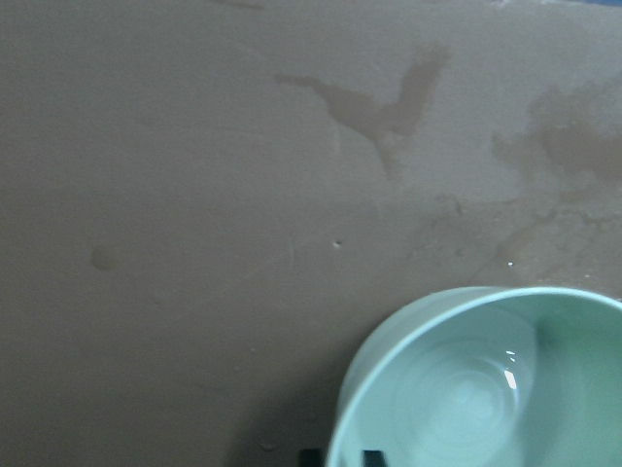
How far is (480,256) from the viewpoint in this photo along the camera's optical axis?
0.168 meters

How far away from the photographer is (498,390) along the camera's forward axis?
17.2 cm

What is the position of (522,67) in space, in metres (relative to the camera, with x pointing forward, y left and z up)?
(0.161, -0.075, 0.060)

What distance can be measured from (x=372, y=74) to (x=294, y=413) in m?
0.126

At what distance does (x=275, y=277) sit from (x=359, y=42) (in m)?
0.087

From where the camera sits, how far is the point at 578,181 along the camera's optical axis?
0.551ft

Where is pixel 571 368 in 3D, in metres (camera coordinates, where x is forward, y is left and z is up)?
(0.168, -0.097, -0.049)

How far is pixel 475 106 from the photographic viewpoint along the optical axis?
161 millimetres

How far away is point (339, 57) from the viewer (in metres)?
0.155

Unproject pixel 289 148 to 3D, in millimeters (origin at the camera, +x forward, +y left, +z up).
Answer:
(157, 8, 30)

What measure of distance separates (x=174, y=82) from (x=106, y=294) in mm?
76

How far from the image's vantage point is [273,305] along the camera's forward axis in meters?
0.164

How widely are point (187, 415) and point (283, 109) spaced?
11.6 centimetres

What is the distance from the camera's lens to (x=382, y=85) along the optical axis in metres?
0.157

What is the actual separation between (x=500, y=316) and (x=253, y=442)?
103 mm

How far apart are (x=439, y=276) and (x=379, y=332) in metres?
0.030

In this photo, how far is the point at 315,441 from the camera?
0.564 ft

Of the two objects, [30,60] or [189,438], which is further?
[189,438]

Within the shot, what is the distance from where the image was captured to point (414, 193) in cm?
16.3
